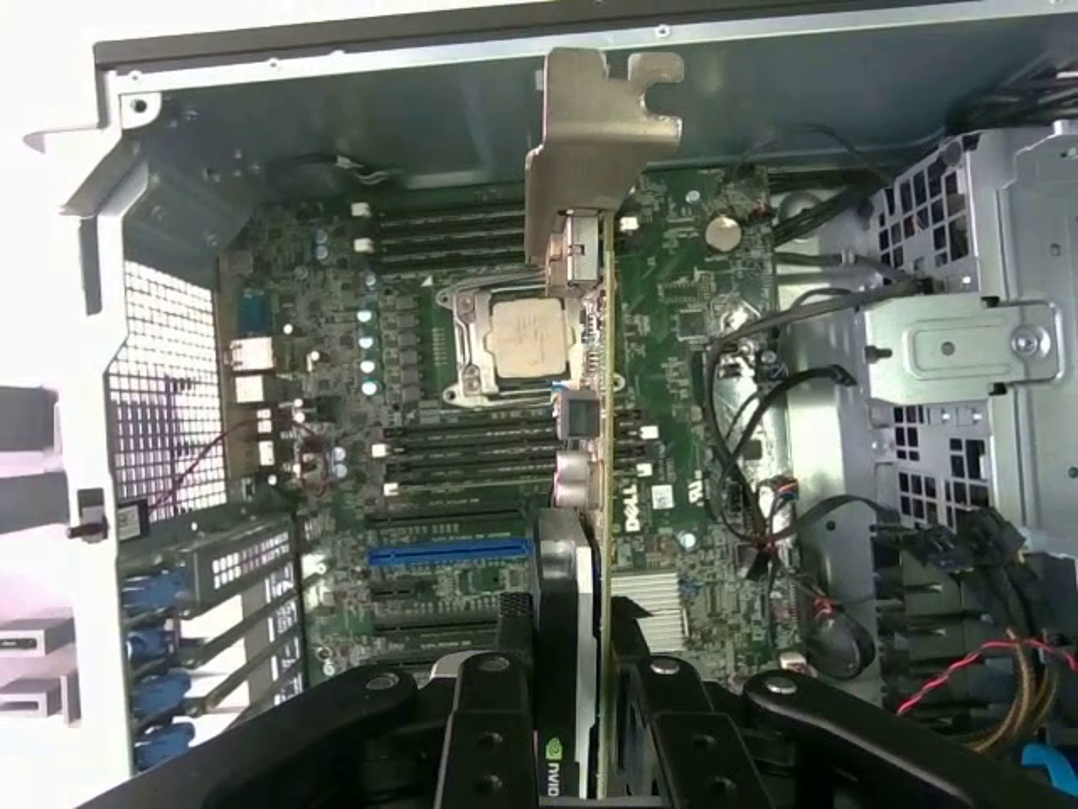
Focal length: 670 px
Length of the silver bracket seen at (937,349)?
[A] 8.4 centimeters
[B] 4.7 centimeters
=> A
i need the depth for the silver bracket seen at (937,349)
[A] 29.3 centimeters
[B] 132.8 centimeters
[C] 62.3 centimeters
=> A
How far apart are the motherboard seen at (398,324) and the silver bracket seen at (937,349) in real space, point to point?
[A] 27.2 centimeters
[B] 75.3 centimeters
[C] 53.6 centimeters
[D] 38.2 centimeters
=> A
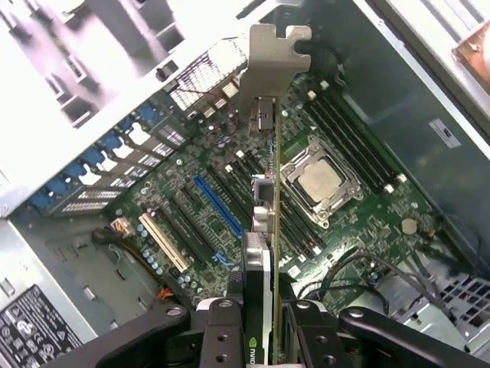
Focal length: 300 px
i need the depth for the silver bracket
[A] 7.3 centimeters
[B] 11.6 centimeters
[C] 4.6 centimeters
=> B
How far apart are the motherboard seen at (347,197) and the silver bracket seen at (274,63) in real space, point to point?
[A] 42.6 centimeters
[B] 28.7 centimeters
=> B
